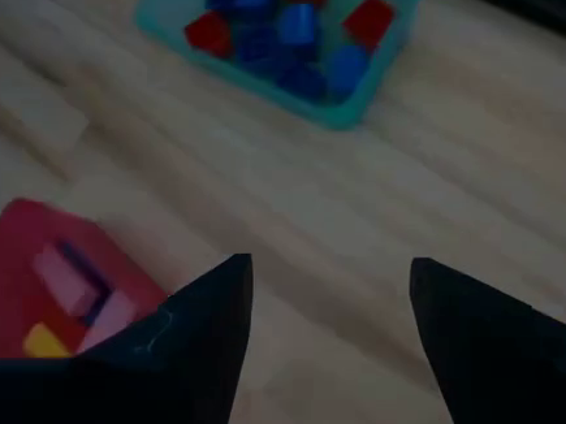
A gripper closing on the pink block at (74, 293) needs an opening of about three centimetres.
The red block at (366, 25) and the small blue cube at (299, 34) are five centimetres apart.
Width-wise, the small blue cube at (299, 34) comes in at three centimetres.
